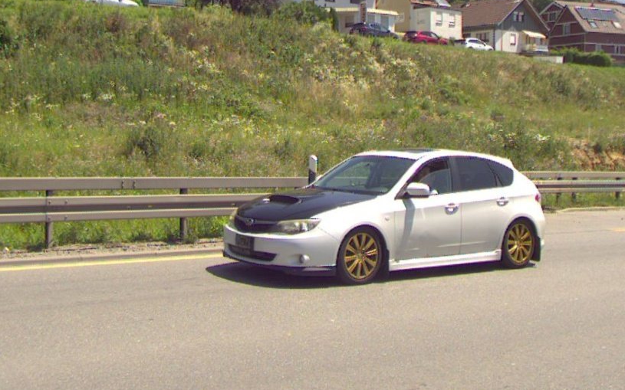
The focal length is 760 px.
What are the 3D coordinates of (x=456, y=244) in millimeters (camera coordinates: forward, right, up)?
(9257, 1664, -540)

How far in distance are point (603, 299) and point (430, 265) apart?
7.05 ft

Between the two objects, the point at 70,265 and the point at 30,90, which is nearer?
the point at 70,265

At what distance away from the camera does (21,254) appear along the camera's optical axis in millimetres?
8593

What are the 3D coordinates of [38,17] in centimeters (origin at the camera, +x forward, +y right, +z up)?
(2976, -1133, 705)

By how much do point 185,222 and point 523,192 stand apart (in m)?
4.56

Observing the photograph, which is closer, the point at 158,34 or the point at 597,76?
the point at 158,34

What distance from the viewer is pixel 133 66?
95.6 ft

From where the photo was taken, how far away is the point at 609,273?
9.42 m

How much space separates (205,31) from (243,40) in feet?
7.21

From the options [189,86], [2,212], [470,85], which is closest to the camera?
[2,212]

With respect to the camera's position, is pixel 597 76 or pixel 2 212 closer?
pixel 2 212

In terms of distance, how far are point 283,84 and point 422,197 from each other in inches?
1019

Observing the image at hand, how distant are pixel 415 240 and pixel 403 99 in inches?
1097

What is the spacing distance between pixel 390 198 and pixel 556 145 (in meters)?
20.1

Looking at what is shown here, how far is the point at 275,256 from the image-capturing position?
31.1ft

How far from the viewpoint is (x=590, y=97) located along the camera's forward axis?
60996 millimetres

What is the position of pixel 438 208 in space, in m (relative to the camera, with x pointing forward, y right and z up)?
(9.04, 1.42, -0.14)

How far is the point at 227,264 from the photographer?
8.85 meters

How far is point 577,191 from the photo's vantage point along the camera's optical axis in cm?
2465

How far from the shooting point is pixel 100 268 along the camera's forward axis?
8.27 metres

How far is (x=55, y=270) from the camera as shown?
7.95 metres

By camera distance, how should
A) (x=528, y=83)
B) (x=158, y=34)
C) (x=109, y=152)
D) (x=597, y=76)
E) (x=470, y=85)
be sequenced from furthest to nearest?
(x=597, y=76) → (x=528, y=83) → (x=470, y=85) → (x=158, y=34) → (x=109, y=152)
